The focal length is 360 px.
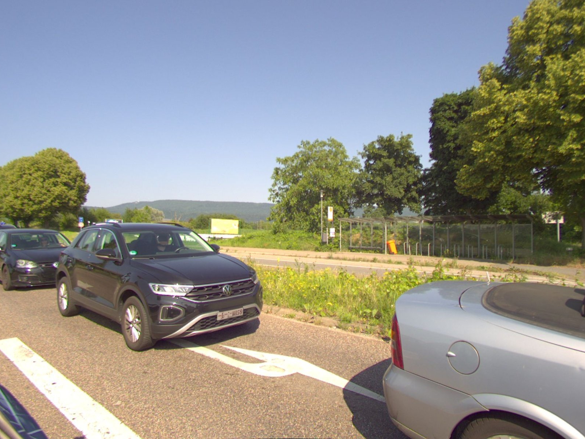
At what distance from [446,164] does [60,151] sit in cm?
7375

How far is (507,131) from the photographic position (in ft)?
71.4

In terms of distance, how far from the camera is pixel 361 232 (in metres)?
32.2

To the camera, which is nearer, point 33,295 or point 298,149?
point 33,295

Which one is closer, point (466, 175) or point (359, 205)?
point (466, 175)

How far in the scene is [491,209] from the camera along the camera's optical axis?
30738 mm

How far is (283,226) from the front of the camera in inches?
1378

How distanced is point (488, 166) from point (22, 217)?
297 ft

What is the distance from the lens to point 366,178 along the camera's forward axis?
1289 inches

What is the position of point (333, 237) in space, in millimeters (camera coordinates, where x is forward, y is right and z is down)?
(27615, 3110, 1355)

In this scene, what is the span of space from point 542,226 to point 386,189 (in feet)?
50.1

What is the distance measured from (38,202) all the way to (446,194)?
222ft

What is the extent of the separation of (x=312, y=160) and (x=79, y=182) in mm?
56554

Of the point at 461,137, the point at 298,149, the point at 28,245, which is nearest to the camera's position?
the point at 28,245

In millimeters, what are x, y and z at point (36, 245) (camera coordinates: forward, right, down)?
(11344, -7906, 770)

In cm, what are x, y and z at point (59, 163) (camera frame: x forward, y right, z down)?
(6982, -4427, -1040)

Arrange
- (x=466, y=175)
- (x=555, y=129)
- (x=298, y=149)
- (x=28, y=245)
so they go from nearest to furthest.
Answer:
(x=28, y=245)
(x=555, y=129)
(x=466, y=175)
(x=298, y=149)

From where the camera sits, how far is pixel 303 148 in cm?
3600

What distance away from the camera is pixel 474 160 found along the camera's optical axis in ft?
78.2

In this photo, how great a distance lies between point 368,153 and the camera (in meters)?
33.4

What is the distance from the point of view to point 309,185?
3608 cm

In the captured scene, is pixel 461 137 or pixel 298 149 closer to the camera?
pixel 461 137

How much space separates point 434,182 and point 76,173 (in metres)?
66.8
